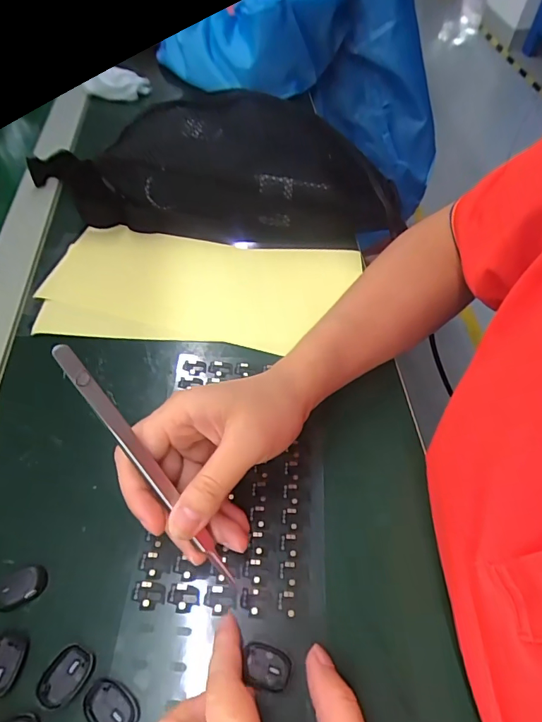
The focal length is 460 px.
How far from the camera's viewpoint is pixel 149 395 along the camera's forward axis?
0.34 m

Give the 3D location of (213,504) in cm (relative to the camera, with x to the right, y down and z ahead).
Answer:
(-3.0, 7.4, 23.5)

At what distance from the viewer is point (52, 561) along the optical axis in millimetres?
268

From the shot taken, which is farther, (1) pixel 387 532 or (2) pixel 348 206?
(2) pixel 348 206

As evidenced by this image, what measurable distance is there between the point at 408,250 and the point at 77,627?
327 mm

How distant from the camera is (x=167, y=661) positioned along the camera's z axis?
0.784 ft

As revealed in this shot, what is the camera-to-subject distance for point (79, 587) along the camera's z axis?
261mm

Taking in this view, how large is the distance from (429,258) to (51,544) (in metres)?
0.32

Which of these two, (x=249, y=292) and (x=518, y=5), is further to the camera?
(x=518, y=5)

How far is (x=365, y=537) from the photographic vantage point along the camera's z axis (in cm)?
28.3

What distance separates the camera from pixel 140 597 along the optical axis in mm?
257

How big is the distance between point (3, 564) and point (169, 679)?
0.12 metres

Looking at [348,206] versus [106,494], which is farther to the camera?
[348,206]

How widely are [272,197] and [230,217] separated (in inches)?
1.79

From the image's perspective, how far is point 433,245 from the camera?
1.122ft

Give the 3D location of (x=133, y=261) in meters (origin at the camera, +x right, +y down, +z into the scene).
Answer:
(-0.127, -0.092, 0.423)

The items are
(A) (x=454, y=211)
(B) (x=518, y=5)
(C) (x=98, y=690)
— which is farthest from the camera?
(B) (x=518, y=5)

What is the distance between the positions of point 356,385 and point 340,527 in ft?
0.34

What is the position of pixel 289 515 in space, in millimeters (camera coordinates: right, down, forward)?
(12, 96, 286)

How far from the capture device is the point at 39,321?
0.38 metres

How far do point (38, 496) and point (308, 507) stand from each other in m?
0.17

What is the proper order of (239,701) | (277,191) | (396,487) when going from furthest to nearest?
(277,191) > (396,487) > (239,701)

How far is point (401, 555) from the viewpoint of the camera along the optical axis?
0.28m
